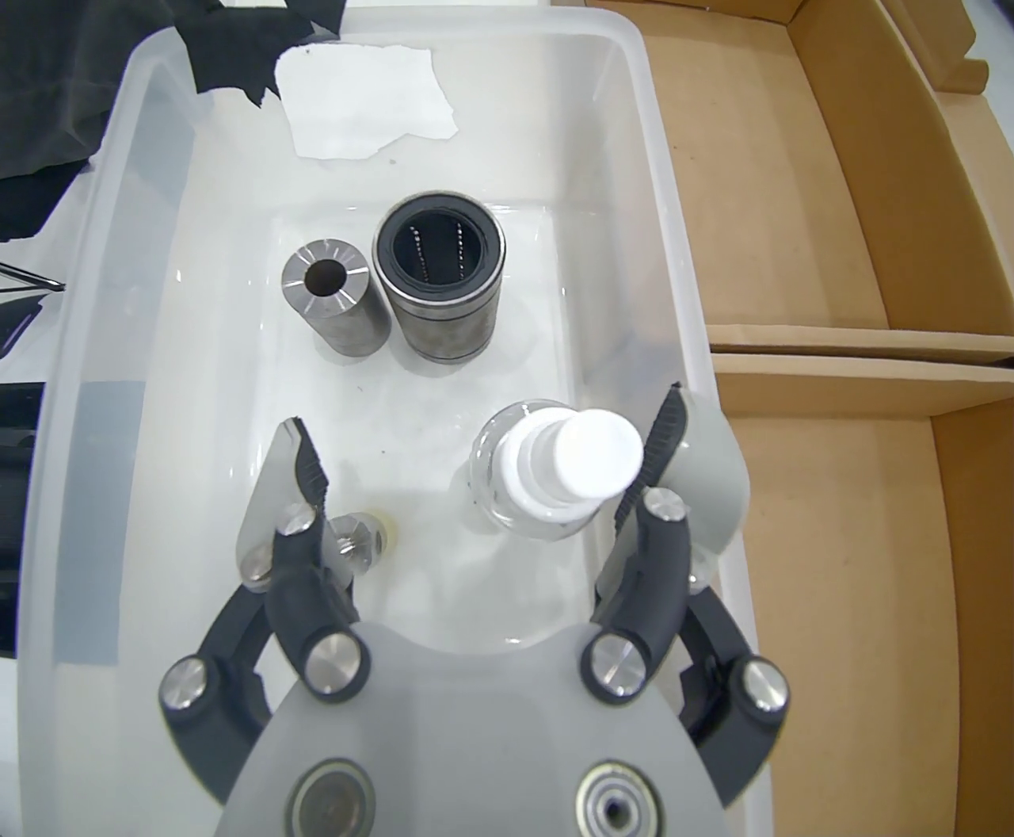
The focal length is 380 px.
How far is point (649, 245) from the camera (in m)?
0.129
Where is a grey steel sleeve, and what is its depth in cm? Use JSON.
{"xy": [333, 296], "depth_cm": 16.1}
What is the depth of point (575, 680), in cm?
5.6
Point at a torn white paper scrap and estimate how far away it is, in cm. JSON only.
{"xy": [364, 98], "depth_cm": 16.3}
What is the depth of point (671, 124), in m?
0.248
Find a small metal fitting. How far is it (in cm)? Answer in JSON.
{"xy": [360, 543], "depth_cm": 14.6}
